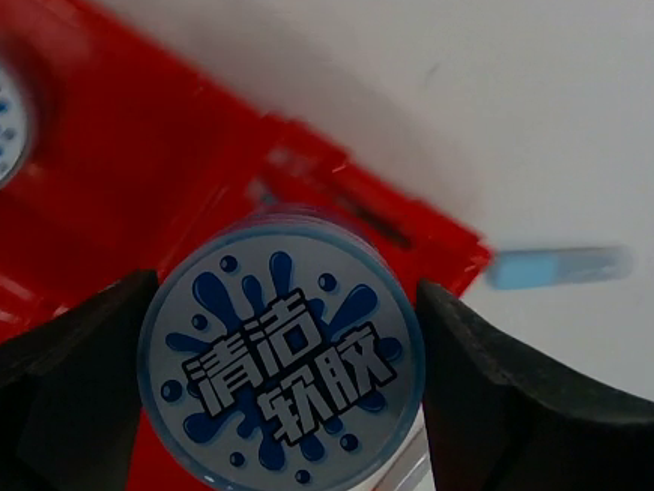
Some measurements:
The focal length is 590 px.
How far off is the point at (113, 443) from whoever took this picture in inches? Leave out the unit.
Answer: 4.5
By how much does the camera's distance to the point at (588, 215) exceed its distance to the point at (65, 17) in inches? Leave out the unit.
Answer: 5.7
In terms of distance to the camera, which is greater: the point at (325, 383) or the point at (59, 335)?
Answer: point at (325, 383)
Judging from the image, how far is the point at (588, 215) from the point at (325, 383) in inches? Leave out the unit.
Answer: 13.5
Distance of the point at (256, 302) from the lens in inches? Leave out the unit.
Answer: 4.9
